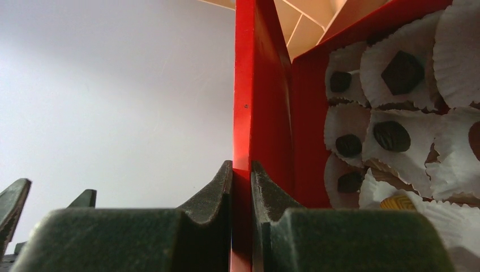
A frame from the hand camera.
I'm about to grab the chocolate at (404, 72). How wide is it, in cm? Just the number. 3.1
